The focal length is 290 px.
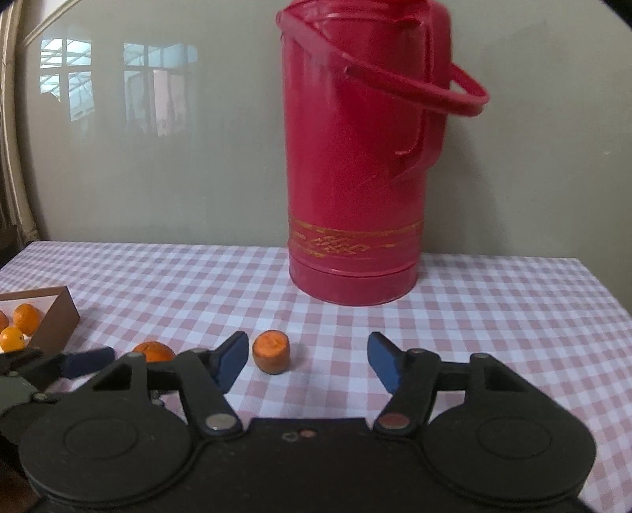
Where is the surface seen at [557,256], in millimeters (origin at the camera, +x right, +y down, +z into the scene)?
(417, -19, 363)

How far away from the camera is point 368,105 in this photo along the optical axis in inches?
7.90

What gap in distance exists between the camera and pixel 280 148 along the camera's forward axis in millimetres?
374

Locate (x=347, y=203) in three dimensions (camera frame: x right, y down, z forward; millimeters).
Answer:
(33, -56, 250)

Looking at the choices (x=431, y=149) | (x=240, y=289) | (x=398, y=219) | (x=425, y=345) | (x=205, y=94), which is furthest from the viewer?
(x=205, y=94)

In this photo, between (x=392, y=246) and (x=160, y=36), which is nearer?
(x=392, y=246)

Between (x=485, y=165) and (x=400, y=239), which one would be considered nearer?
(x=400, y=239)

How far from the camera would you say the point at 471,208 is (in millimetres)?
364

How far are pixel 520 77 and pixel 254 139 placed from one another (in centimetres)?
38.9

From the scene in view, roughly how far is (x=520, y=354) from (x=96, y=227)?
71.8cm

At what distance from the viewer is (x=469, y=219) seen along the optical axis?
0.372 m

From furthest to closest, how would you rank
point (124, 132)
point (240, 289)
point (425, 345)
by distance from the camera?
point (124, 132) > point (240, 289) > point (425, 345)

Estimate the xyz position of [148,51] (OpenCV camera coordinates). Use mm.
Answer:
(-253, -340, 318)

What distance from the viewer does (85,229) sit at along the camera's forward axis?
505 millimetres

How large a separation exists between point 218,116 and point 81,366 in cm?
35.4

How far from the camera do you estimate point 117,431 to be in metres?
0.045

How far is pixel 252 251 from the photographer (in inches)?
15.70

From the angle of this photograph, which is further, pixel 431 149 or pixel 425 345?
pixel 425 345

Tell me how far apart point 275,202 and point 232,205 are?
68 millimetres

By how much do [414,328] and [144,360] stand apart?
0.233 metres

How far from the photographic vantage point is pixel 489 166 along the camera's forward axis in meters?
0.332

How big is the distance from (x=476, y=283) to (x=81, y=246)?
657 mm

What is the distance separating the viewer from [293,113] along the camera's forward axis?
246mm
